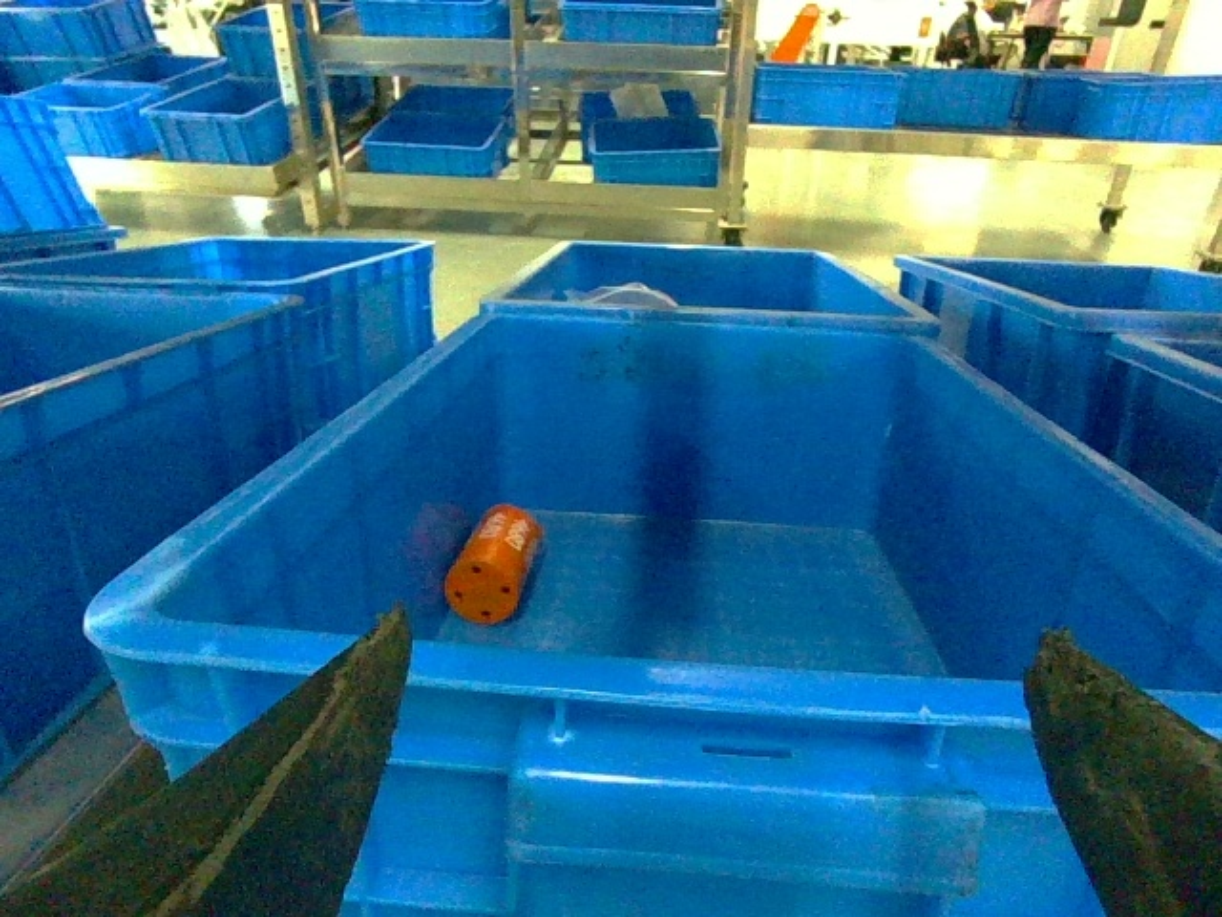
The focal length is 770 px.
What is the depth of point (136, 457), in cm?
42.2
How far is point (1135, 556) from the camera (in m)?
0.267
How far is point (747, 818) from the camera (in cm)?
17.1
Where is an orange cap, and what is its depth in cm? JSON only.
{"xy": [491, 566], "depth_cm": 44.6}
